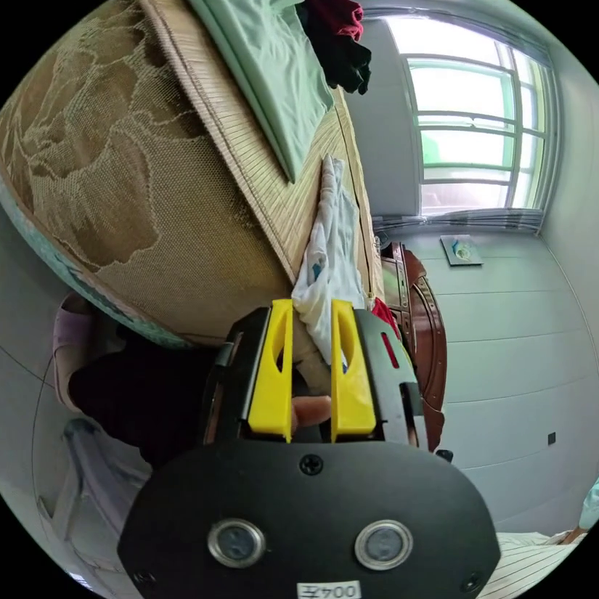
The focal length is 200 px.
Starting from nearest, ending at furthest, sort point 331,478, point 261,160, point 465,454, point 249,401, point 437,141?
point 331,478 < point 249,401 < point 261,160 < point 465,454 < point 437,141

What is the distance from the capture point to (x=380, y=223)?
2774 mm

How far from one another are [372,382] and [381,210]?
3.23m

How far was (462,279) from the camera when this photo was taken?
7.137 feet

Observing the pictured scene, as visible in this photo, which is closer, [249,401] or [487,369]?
[249,401]

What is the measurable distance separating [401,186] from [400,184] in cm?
5.5

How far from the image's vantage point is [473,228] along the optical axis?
7.933 feet

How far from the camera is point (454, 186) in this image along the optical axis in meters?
2.24

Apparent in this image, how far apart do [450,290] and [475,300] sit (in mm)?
359

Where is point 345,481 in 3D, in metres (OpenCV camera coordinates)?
(0.011, 0.048, 0.040)

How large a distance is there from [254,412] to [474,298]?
9.470 feet

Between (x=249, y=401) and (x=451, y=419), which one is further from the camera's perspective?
(x=451, y=419)

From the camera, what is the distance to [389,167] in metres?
2.20

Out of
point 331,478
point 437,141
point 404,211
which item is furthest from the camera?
point 404,211

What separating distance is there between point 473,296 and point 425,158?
6.467ft

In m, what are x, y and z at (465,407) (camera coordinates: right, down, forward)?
(1.584, 1.034, 1.400)

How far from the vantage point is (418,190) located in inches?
94.65

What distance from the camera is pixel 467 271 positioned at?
2208mm

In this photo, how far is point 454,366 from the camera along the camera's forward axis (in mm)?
1675

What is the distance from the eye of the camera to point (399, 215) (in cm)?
275.3

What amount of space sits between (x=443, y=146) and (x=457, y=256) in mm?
1589

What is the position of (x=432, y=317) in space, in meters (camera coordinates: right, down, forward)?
(1.485, 0.195, 2.001)

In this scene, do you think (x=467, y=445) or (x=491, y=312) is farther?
(x=491, y=312)
